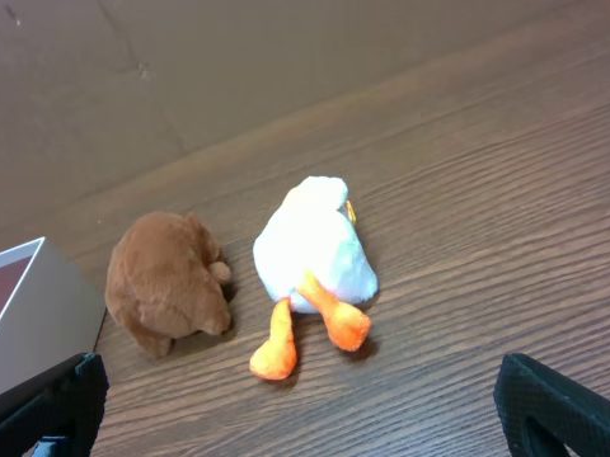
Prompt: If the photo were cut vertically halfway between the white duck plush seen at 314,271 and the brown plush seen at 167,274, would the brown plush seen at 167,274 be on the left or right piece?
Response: left

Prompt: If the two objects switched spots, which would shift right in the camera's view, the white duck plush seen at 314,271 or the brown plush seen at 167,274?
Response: the brown plush

